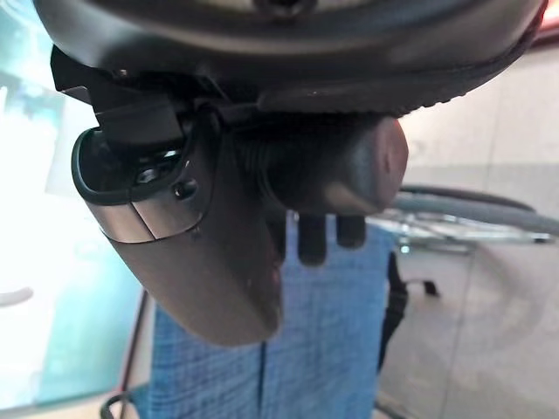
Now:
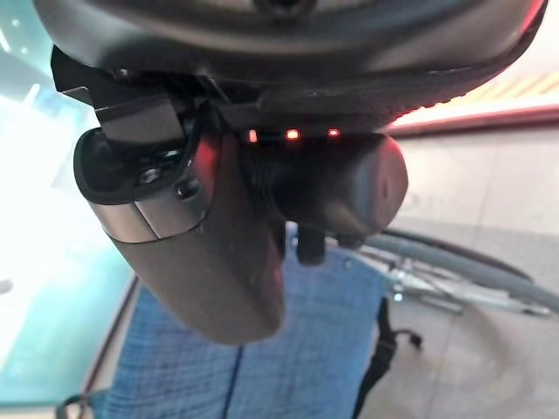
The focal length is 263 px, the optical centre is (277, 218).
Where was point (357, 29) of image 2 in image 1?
on the gripper
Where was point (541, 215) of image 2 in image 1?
[555, 142]
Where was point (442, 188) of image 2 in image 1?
[447, 130]
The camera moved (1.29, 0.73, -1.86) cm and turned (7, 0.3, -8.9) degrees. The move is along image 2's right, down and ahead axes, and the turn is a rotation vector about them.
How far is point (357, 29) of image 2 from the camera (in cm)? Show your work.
In image 1: it moves with the camera, so can't triangulate
Estimated depth ~ 3.9 cm
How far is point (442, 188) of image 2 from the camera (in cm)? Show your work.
In image 1: (447, 130)
Lens distortion: small
Corrected for the turn = (447, 130) rotated by (-7, -0.3, 8.9) degrees = (449, 191)
Parallax in x = 449 - 442 = 7 px, too small to triangulate
Estimated depth ~ 79.8 cm
